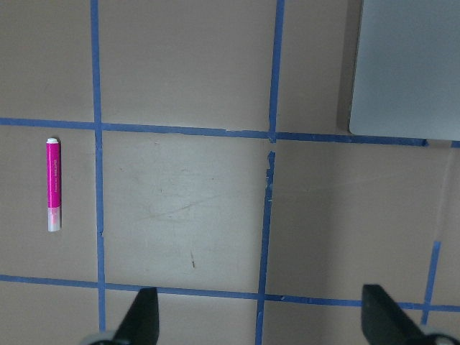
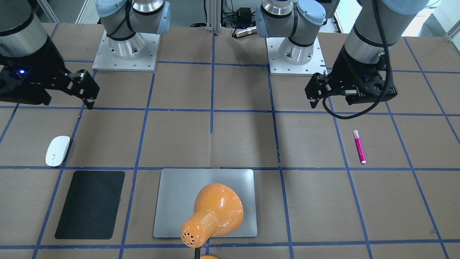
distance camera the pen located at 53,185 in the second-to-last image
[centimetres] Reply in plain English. Approximately 47.2 cm.
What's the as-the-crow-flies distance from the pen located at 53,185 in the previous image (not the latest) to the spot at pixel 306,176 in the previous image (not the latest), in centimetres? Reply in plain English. Roughly 35.7 cm.
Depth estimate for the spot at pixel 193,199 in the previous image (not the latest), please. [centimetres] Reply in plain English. Depth: 47.5 cm.
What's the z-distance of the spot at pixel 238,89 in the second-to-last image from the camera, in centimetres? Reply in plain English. I'd say 44.5 cm.
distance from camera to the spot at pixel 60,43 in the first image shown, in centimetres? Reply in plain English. 44.4 cm.
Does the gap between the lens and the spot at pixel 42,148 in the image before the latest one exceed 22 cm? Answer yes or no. Yes
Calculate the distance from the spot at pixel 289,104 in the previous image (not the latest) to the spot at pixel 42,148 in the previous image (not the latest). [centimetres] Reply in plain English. I'd say 35.2 cm.
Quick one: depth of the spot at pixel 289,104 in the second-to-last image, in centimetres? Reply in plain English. It's roughly 44.5 cm from the lens.
